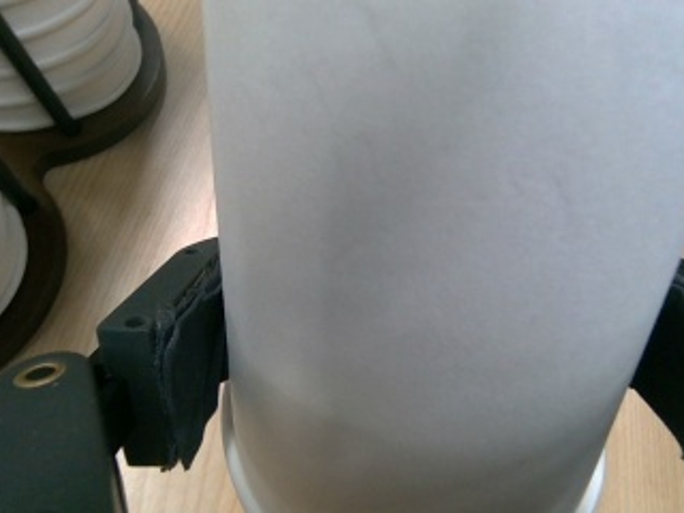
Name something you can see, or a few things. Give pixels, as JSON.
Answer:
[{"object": "dark wire holder", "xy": [45, 229]}]

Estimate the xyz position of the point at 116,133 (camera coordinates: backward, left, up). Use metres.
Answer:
(-0.205, 0.096, 0.053)

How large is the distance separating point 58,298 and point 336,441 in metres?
0.17

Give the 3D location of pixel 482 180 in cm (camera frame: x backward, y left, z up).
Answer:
(-3.9, -1.2, 0.6)

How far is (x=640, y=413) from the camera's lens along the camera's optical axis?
198 mm

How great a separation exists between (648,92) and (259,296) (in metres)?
0.04

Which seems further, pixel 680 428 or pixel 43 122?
pixel 43 122

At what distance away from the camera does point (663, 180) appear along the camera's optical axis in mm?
42

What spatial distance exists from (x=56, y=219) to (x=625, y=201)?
19.9 centimetres

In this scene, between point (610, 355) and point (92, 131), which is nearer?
point (610, 355)

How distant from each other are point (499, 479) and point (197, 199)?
0.18 metres

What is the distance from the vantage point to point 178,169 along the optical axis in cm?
21.0

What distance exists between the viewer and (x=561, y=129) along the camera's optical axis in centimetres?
3.7

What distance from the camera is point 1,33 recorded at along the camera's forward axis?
0.15 meters

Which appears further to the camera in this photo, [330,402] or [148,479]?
[148,479]

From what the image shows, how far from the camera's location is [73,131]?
0.637ft

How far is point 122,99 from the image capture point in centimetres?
20.6

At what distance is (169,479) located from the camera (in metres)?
0.16
